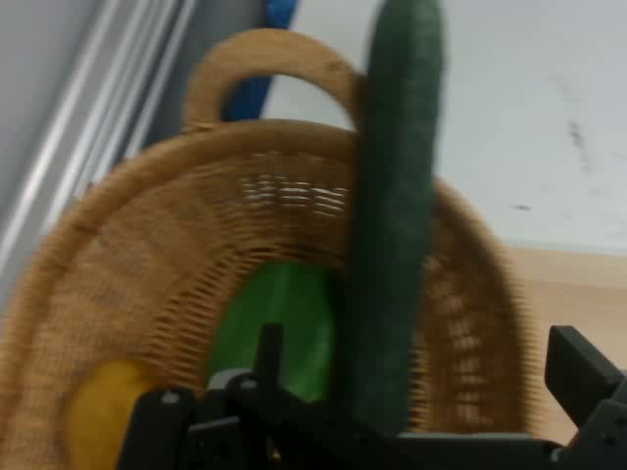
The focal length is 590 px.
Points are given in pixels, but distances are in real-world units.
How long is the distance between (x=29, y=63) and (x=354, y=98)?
1.032ft

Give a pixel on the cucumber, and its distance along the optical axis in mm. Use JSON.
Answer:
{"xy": [392, 225], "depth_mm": 251}

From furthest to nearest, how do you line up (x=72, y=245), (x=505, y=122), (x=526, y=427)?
(x=505, y=122) → (x=72, y=245) → (x=526, y=427)

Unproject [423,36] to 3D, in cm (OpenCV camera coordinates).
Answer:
(4.3, -7.9, 23.6)

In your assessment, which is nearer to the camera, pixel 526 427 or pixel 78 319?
pixel 526 427

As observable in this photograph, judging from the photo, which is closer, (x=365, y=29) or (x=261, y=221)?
(x=261, y=221)

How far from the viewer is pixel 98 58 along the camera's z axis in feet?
1.616

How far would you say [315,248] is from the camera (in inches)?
13.95

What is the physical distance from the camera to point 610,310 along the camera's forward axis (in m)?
0.336

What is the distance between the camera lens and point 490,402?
0.945 ft

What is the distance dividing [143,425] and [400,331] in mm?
160

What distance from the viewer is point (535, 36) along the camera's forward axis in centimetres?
43.5

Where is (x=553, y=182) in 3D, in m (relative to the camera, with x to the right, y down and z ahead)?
(0.157, -0.034, 0.391)

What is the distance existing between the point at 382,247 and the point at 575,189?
0.198m

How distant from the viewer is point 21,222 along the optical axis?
0.440 meters

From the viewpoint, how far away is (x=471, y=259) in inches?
11.93

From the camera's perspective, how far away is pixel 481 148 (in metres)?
0.407
